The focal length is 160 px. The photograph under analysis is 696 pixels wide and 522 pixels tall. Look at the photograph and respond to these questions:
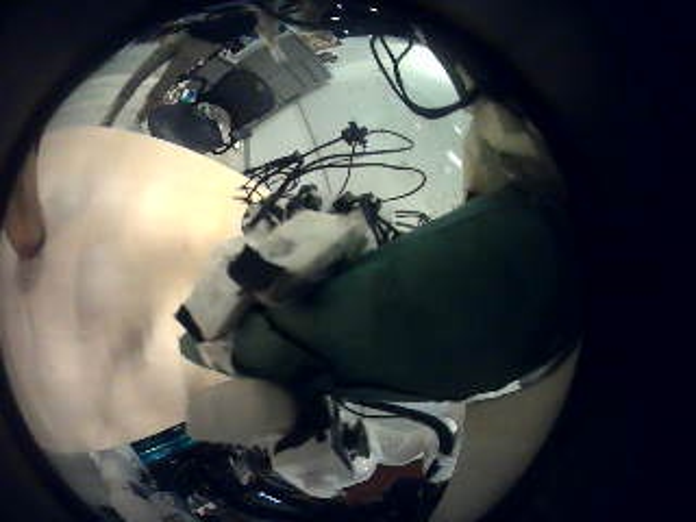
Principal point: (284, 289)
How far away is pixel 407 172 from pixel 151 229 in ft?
4.613

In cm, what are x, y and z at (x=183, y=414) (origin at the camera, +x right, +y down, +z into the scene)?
(-24.3, 29.5, 28.0)

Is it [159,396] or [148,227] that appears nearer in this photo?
[159,396]

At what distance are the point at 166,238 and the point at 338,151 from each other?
1.398m

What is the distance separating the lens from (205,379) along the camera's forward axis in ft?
1.156

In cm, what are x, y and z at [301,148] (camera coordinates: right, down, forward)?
(13.0, -128.8, 118.9)

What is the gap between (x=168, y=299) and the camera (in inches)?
12.52

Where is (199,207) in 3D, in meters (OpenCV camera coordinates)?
(-0.257, -0.240, 0.408)

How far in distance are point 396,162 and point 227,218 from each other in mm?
1229

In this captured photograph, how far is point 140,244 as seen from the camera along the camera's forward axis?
0.272 m

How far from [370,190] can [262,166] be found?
0.744 meters

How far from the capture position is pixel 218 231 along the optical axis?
462 millimetres

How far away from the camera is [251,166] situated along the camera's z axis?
1480 mm

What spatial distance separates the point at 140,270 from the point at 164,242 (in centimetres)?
9.0

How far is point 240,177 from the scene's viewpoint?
565 millimetres

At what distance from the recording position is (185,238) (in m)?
0.370

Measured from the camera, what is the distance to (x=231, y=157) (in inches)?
54.55

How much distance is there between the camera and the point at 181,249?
1.175 feet

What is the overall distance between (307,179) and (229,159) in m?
0.908
